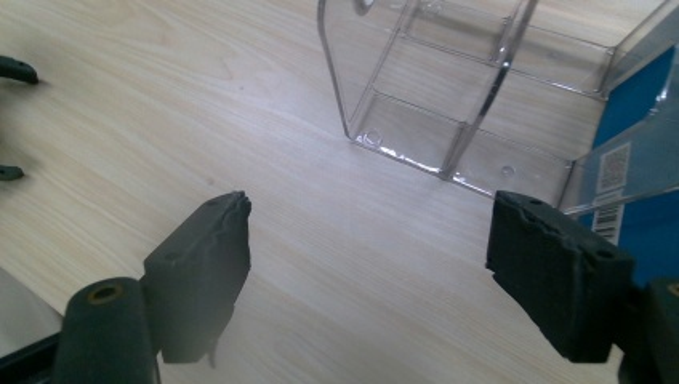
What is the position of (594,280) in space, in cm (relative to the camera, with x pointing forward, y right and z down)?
(6.4, 4.8, 1.6)

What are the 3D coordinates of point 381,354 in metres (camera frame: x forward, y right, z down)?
(0.237, 0.030, 0.111)

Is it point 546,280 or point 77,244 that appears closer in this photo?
point 546,280

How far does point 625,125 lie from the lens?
8.32 inches

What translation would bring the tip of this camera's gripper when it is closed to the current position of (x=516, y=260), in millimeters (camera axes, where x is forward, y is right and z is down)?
(-27, 35, 8)

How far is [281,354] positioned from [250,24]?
0.28 metres

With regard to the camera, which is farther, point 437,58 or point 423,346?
point 437,58

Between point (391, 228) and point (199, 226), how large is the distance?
7.53 inches

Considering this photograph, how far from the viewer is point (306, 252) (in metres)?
0.26

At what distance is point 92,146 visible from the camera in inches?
12.20

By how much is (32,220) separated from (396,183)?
0.32m

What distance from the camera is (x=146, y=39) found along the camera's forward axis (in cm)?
32.6

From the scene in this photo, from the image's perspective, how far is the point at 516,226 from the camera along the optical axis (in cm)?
8.4

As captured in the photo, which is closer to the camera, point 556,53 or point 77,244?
point 556,53

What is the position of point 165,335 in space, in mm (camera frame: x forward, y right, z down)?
(68, -34, 28)

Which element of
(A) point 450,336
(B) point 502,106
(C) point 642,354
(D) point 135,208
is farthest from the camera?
(D) point 135,208

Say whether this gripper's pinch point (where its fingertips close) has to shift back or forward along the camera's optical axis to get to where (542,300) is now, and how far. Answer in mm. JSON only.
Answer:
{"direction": "back", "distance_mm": 36}

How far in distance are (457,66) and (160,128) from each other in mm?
254

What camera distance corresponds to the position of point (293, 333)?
24.9cm

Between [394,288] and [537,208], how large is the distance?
0.17 m

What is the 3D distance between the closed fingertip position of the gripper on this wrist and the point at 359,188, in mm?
153

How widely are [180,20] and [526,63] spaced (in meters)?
0.30

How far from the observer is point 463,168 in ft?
0.84

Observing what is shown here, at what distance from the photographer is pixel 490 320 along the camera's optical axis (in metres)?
0.23

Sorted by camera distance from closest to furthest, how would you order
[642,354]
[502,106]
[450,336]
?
[642,354]
[450,336]
[502,106]

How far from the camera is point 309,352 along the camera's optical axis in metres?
0.24

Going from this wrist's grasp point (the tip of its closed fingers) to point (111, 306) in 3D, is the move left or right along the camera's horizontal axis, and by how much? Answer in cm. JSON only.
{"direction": "left", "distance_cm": 4.8}
